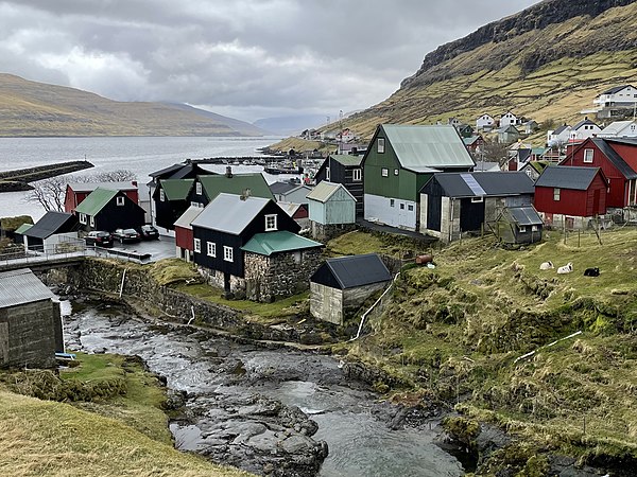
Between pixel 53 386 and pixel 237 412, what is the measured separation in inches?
280

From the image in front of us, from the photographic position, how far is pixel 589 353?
78.3ft

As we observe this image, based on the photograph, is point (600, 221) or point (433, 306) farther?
point (600, 221)

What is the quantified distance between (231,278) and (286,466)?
21464mm

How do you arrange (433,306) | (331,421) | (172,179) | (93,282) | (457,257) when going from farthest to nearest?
(172,179) > (93,282) > (457,257) > (433,306) > (331,421)

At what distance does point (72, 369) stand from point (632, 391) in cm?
2309

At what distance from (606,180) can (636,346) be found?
733 inches

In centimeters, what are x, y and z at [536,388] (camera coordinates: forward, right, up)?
(2353, 857, -590)

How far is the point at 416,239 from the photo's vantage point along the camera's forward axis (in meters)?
43.3

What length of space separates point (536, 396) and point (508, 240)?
16523 millimetres

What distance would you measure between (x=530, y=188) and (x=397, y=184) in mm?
10085

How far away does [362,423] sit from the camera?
24504 mm

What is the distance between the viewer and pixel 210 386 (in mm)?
29034

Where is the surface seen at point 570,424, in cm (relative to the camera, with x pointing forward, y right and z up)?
(2118, 894, -661)

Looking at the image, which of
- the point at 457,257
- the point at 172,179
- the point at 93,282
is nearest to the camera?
the point at 457,257

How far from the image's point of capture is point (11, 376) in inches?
948

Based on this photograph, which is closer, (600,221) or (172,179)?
(600,221)

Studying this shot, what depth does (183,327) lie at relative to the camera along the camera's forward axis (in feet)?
127

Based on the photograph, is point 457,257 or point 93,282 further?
point 93,282

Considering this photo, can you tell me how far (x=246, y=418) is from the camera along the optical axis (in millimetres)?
24923

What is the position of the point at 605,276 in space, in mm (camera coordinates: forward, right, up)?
(28500, 13742, -1805)

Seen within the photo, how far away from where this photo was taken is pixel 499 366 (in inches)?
1028

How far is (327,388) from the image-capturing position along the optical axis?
92.8 feet
